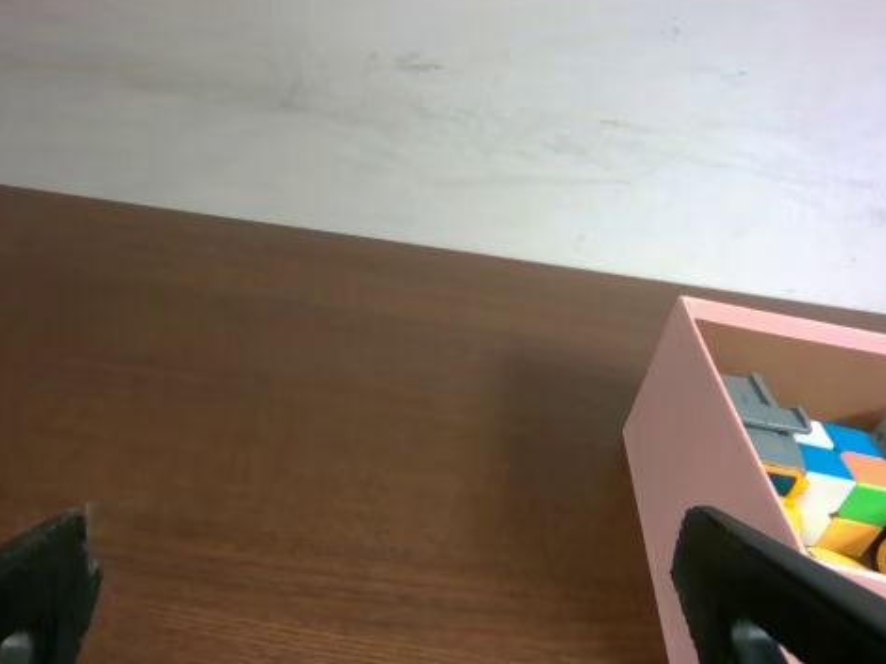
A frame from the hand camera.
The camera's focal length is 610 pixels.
How far away is the cube at (871, 505) from the hand's fingertips? Reply in plain English.
Answer: I estimate 32.8 cm.
Before grasping the box at (851, 373), does the gripper need to go left? (Y/N)
Answer: N.
If I'm looking through this camera, how far away is the box at (851, 373)? Reply in plain English.
Answer: Estimated at 34.6 cm.
